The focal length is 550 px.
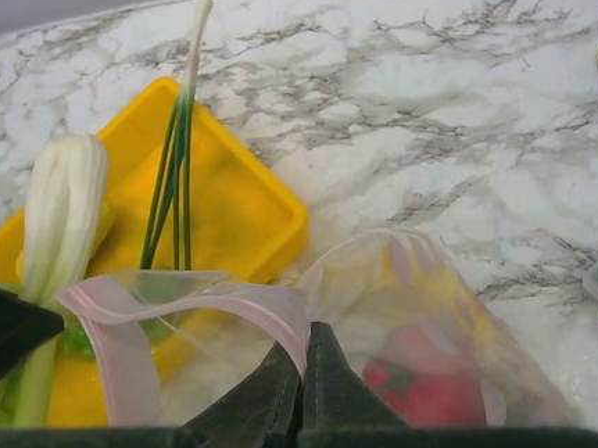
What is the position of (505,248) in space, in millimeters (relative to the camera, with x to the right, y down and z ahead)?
(182, 22, 469)

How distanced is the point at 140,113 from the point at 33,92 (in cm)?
23.9

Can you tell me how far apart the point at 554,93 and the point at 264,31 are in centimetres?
33.1

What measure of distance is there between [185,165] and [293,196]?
0.13 meters

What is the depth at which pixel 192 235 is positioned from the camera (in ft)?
1.88

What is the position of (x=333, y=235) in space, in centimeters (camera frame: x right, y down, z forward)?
(3.4, 1.1, 52.7)

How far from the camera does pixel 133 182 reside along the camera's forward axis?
62.6cm

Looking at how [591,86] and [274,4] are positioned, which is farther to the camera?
[274,4]

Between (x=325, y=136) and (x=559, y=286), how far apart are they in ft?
0.89

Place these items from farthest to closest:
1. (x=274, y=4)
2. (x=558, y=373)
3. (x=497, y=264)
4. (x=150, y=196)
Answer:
(x=274, y=4)
(x=150, y=196)
(x=497, y=264)
(x=558, y=373)

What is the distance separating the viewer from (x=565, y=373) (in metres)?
0.42

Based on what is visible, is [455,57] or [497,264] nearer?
[497,264]

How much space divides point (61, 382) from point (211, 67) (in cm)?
38.4

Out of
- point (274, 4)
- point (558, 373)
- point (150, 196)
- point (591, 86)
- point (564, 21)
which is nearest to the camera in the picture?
point (558, 373)

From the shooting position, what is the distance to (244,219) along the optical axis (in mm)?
562

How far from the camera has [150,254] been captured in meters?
0.52

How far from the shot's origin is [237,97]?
627mm

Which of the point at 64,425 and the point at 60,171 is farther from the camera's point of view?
the point at 64,425

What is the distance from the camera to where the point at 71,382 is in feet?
1.82

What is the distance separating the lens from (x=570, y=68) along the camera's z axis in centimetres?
51.3

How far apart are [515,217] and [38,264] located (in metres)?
0.39

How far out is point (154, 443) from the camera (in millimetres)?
36

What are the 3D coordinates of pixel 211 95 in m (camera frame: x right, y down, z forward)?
(-0.099, -0.146, 0.641)
